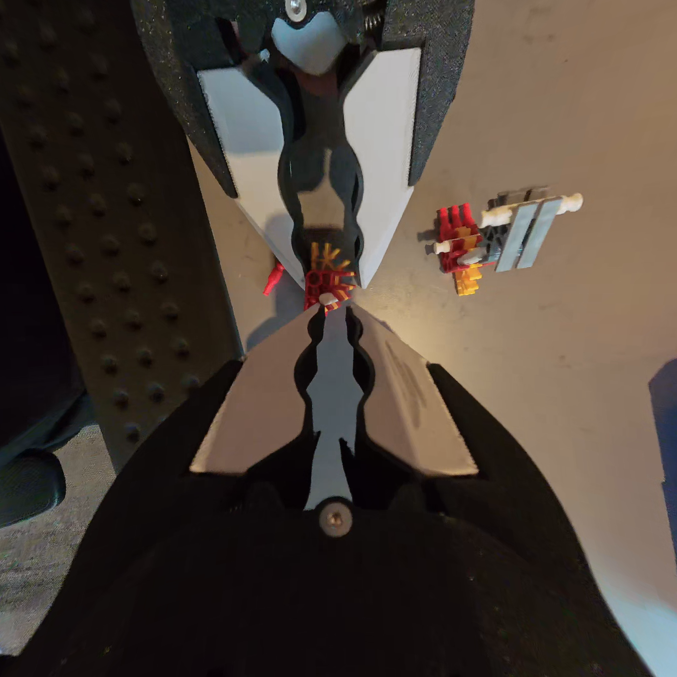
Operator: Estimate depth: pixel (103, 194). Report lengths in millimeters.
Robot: approx. 157 mm
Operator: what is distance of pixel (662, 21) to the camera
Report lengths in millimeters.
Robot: approx. 148 mm
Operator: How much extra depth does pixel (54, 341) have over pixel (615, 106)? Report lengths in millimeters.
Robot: approx. 64 mm
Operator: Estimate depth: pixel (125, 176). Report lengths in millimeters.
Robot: approx. 155 mm
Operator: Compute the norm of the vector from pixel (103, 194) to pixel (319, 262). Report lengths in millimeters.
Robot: approx. 125 mm
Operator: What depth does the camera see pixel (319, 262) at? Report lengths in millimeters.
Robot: approx. 156 mm
